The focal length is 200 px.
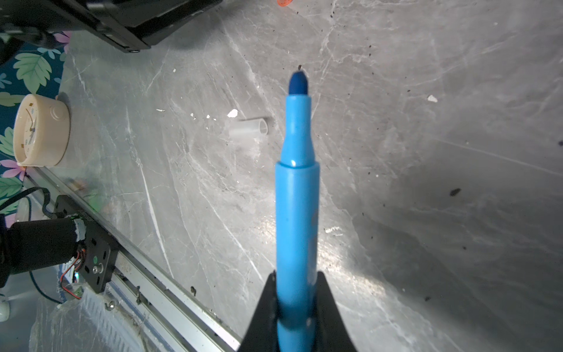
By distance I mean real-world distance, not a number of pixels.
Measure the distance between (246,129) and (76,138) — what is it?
0.388 metres

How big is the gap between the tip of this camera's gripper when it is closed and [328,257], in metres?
0.072

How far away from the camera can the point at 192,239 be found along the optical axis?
0.221 m

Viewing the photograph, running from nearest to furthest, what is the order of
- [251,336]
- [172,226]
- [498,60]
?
[251,336], [498,60], [172,226]

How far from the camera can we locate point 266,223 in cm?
18.3

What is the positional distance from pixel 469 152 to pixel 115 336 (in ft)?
1.399

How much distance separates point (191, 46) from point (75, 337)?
0.431 metres

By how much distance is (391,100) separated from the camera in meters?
0.147

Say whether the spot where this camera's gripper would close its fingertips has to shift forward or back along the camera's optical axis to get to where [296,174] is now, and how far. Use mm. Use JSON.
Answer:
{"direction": "back", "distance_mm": 37}

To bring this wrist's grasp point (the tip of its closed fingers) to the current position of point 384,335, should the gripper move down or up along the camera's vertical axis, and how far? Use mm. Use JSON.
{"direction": "down", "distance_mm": 59}

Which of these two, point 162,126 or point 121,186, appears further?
point 121,186

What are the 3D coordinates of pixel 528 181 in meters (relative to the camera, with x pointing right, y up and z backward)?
(0.136, -0.006, -0.114)

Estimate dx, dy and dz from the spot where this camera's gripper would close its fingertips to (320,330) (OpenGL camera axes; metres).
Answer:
(0.008, 0.007, 0.038)

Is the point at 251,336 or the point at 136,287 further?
the point at 136,287

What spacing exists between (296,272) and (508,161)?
0.472ft

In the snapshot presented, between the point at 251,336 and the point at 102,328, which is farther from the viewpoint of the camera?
the point at 102,328

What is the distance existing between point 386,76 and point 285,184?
136 mm

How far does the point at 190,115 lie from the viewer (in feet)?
0.777

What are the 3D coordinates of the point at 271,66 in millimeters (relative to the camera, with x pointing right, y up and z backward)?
(-22, 94, -193)

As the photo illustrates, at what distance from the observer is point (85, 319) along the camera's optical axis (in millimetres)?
289

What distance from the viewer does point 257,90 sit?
198 millimetres

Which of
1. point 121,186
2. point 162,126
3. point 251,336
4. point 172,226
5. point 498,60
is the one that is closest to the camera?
point 251,336

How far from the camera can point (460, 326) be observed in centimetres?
12.2

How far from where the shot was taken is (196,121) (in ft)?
0.761

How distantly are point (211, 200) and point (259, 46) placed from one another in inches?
6.26

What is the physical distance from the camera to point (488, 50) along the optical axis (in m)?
0.126

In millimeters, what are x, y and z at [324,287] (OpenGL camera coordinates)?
(11, -40, -71)
